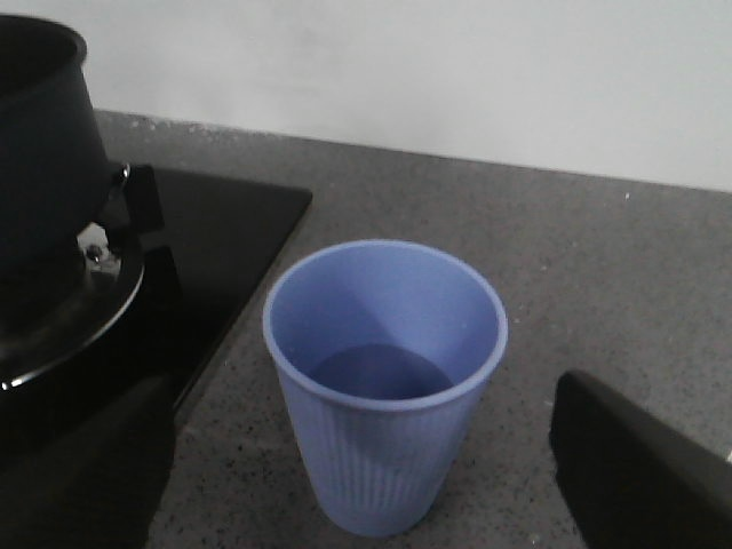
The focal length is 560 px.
The vertical direction in the picture that takes the pale-blue ribbed cup to the pot located at (41, 150) is up.
to get centred horizontally in the frame, the pot located at (41, 150) needs to go right.
compared to the pale-blue ribbed cup, the pot located at (41, 150) is more to the left in this shot.
